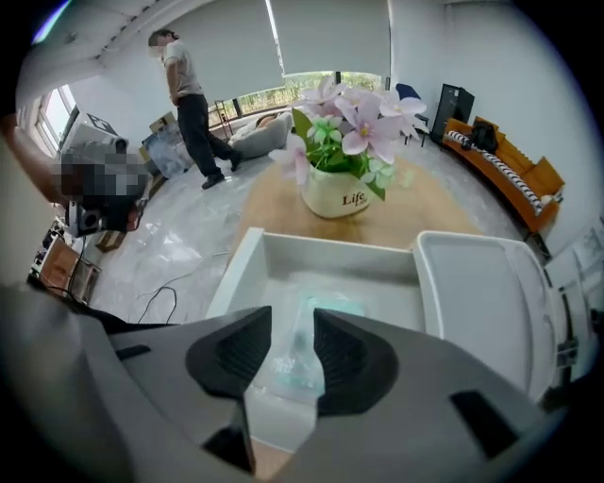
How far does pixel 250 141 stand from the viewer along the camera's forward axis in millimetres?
1395

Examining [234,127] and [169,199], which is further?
[234,127]

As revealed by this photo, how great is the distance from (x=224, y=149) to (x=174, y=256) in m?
1.274

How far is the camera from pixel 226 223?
98.3 cm

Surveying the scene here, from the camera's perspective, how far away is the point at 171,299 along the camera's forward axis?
0.668m

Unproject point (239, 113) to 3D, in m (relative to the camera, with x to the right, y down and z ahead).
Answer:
(-1.014, -2.154, 1.857)

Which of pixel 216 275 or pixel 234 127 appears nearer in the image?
pixel 216 275

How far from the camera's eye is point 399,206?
0.865 feet

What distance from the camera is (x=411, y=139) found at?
63.09 inches

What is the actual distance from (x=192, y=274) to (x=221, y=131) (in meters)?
2.252

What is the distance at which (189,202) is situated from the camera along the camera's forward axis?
126.8 cm

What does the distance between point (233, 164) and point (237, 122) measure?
3.455ft

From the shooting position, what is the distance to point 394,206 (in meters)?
0.265

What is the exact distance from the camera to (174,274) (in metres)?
0.780

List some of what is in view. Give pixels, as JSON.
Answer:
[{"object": "white open container", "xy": [330, 248]}]

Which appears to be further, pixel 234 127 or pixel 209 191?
pixel 234 127

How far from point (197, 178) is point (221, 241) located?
1354 mm

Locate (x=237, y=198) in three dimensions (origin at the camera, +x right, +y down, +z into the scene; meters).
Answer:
(-0.527, -0.352, 1.147)
